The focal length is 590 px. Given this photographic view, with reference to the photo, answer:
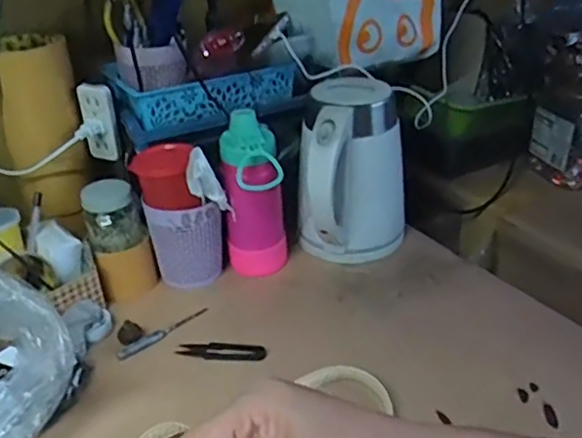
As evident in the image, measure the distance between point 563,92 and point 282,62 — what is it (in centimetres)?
50.6

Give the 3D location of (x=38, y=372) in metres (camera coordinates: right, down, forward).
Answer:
(-0.225, 0.137, 0.528)

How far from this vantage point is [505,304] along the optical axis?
2.218 feet

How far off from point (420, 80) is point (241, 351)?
1.923 feet

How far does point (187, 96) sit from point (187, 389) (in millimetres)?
362

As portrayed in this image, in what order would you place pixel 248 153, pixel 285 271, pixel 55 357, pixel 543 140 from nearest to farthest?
pixel 55 357
pixel 248 153
pixel 285 271
pixel 543 140

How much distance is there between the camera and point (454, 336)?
2.067 ft

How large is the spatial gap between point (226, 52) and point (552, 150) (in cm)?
58.8

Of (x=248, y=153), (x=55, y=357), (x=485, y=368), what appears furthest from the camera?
(x=248, y=153)

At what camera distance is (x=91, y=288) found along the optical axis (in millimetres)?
707

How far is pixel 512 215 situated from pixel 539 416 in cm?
41.6

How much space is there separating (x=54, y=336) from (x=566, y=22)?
2.827 ft

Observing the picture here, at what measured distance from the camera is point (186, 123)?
77.3cm

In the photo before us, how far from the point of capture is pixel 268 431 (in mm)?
270

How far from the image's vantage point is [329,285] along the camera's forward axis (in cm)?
75.2

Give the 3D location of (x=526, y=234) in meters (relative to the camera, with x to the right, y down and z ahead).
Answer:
(0.360, 0.023, 0.904)

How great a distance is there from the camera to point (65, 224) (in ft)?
2.55

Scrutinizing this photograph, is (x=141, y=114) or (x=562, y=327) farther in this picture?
(x=141, y=114)

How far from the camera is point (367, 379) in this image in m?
0.59

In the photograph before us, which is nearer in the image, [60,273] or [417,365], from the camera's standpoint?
[417,365]

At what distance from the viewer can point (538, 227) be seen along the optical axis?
0.90 metres

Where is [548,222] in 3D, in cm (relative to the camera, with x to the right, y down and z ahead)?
(39.1, 0.5, 90.0)
